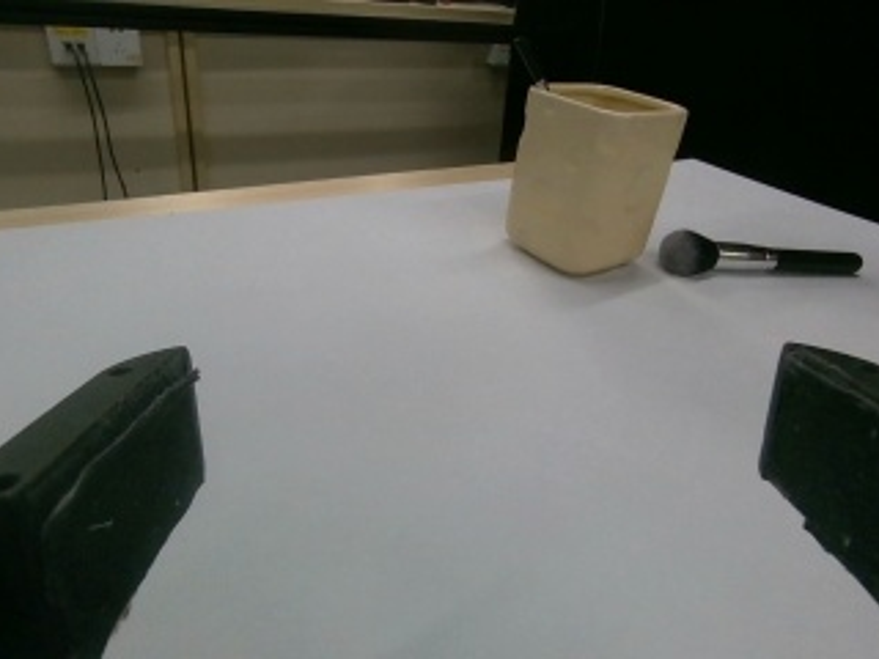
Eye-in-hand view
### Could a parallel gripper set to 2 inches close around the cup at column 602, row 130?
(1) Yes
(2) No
(2)

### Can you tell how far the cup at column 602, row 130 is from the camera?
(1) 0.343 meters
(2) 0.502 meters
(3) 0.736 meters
(1)

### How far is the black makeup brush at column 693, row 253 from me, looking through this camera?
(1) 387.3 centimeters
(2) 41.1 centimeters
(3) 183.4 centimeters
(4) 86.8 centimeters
(2)

